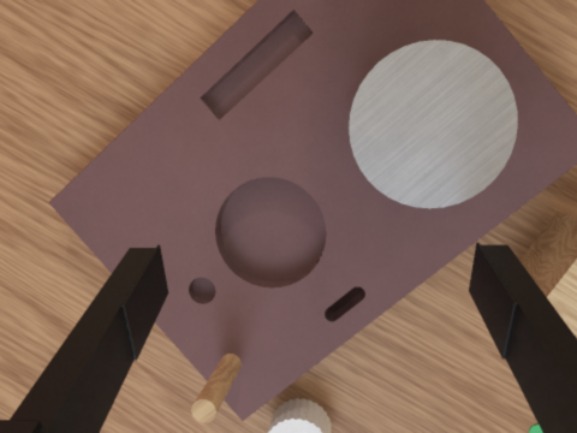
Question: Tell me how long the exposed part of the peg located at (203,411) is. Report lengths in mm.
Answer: 37 mm

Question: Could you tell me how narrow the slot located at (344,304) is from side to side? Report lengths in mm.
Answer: 6 mm

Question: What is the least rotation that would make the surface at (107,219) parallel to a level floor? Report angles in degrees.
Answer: 0°

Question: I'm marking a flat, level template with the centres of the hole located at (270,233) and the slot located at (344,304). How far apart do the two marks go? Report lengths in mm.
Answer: 42 mm

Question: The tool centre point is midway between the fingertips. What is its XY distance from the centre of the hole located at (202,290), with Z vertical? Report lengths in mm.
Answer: 58 mm

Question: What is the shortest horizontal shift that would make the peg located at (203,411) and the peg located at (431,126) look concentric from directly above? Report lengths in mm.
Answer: 122 mm

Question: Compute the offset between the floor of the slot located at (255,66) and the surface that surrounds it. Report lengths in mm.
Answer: 5 mm

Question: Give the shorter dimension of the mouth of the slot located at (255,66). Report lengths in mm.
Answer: 12 mm

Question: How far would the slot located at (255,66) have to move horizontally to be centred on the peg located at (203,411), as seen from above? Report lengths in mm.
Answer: 122 mm

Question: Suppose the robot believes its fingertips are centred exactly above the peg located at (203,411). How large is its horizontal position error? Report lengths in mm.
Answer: 70 mm

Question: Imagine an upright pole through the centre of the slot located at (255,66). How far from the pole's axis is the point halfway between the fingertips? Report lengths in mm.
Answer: 71 mm

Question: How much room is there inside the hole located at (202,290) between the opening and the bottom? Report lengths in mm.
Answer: 5 mm

